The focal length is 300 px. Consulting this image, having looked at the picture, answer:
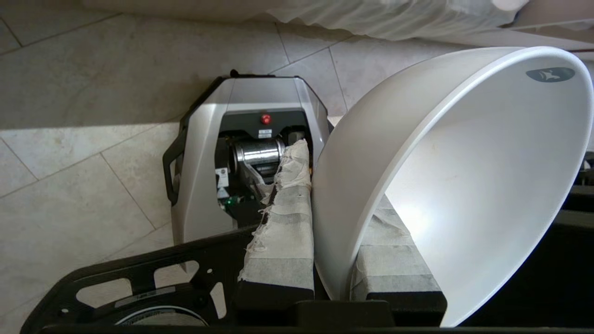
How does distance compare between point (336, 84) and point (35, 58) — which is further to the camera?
point (336, 84)

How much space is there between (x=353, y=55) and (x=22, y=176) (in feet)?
3.96

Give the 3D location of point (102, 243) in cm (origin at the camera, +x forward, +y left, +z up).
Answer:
(102.9, 67.3, -25.4)

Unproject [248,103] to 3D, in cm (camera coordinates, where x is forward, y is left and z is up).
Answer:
(85.7, 13.9, 19.0)

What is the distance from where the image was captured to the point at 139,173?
1.02 meters

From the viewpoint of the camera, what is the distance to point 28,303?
984mm

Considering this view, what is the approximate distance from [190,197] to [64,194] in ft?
1.45

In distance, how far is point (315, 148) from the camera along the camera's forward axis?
982 mm

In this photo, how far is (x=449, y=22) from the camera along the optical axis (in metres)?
0.92

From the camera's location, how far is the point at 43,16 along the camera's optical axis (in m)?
0.79

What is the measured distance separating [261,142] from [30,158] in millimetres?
679

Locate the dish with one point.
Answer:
[464, 185]

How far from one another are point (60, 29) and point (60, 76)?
0.12 metres

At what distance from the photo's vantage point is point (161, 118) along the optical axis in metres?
0.99

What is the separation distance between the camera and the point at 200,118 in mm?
813

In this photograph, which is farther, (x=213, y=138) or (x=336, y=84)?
(x=336, y=84)

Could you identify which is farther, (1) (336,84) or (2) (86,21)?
(1) (336,84)

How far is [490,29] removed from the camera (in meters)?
1.00
